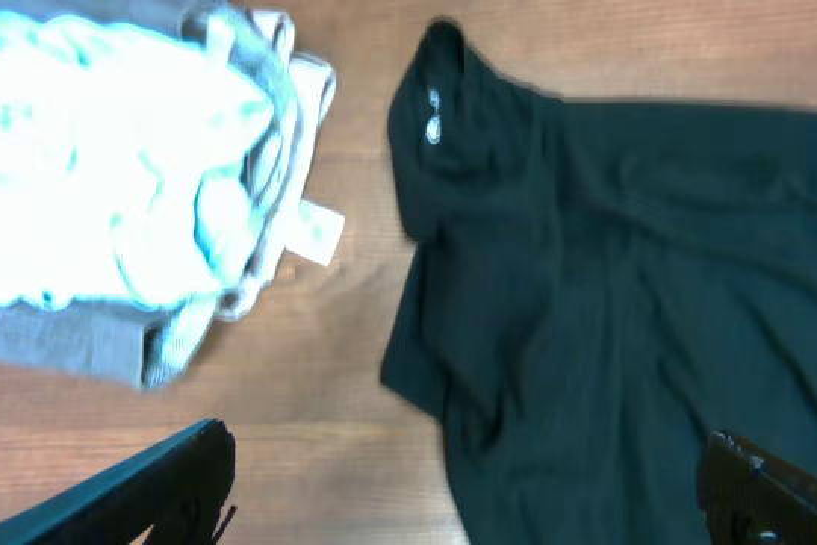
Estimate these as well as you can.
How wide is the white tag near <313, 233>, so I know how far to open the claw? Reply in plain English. About 37mm across.
